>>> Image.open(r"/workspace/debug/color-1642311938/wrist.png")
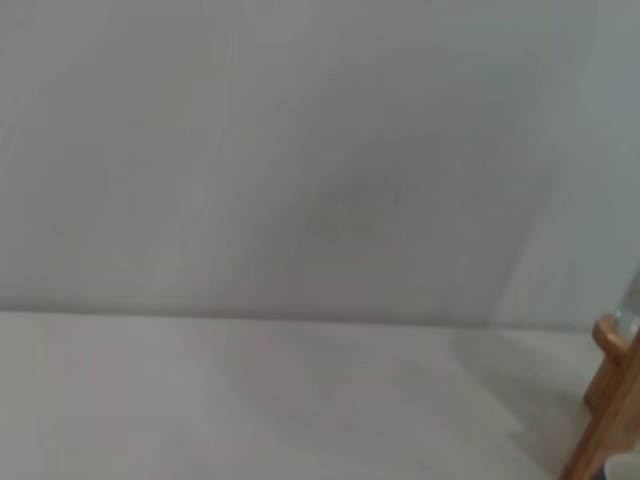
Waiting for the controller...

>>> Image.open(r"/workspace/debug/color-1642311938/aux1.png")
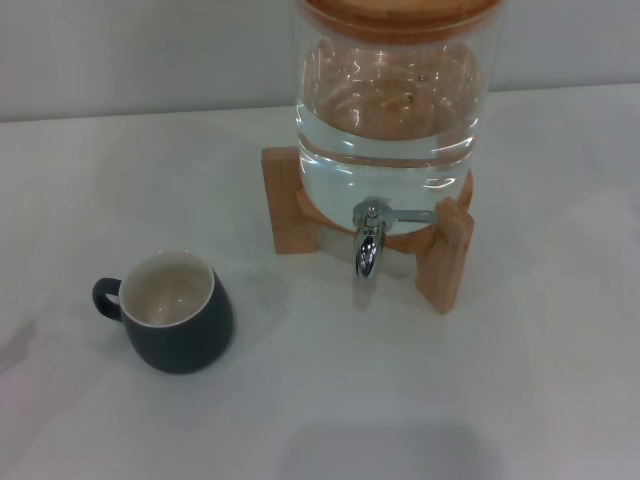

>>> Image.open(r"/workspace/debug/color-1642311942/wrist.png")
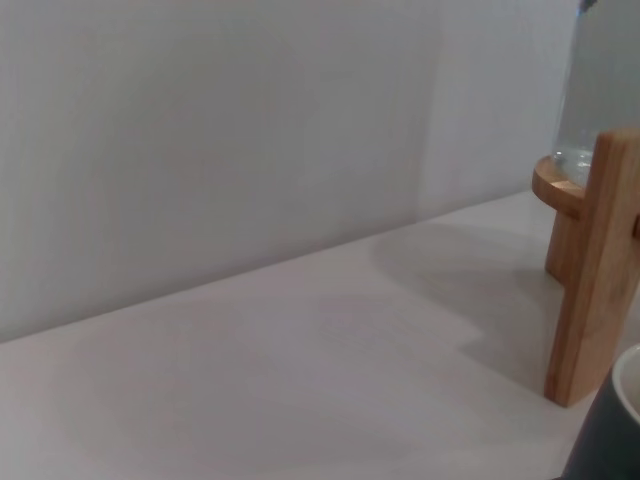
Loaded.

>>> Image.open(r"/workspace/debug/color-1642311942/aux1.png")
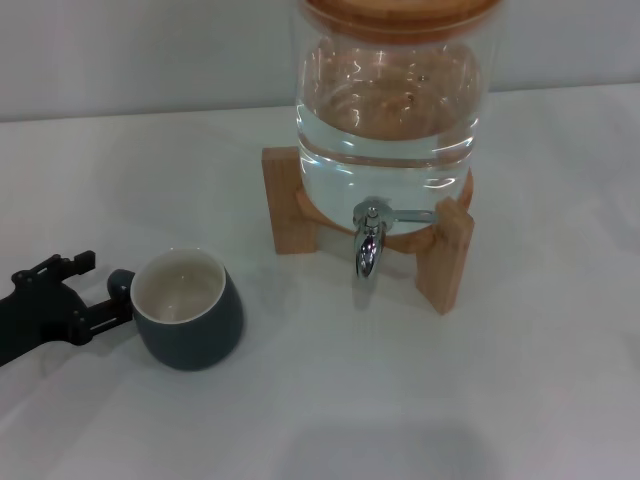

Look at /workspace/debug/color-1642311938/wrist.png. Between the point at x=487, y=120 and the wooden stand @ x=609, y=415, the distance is 11 inches.
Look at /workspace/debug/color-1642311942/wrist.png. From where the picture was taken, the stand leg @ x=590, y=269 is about 11 inches away.
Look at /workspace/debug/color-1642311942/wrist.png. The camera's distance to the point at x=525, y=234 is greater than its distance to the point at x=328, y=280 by 4 inches.
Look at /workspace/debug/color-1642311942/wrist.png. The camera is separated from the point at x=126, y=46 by 14 inches.
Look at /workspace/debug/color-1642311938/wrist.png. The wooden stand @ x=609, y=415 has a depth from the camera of 16 inches.
